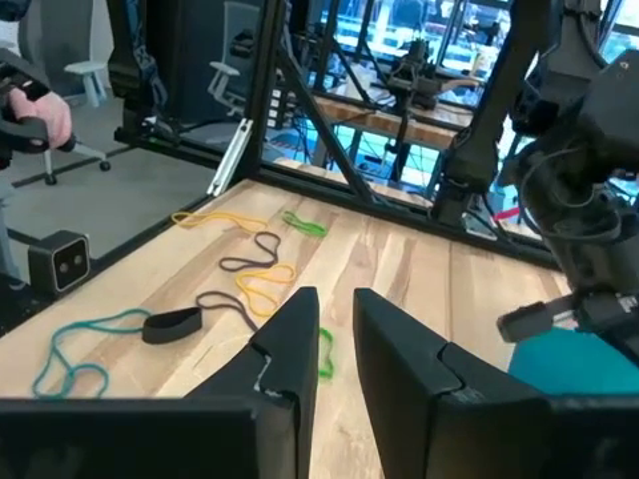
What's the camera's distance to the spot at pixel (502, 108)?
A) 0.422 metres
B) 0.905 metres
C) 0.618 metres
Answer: C
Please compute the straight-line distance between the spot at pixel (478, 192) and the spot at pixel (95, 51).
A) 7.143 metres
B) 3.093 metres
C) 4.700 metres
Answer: B
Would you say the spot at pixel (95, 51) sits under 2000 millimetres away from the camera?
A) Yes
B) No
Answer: B
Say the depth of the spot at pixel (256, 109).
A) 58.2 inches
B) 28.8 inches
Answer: B
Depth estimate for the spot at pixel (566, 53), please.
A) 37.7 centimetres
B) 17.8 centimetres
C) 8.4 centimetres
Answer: A
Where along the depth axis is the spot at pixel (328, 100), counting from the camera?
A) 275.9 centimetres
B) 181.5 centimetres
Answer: B
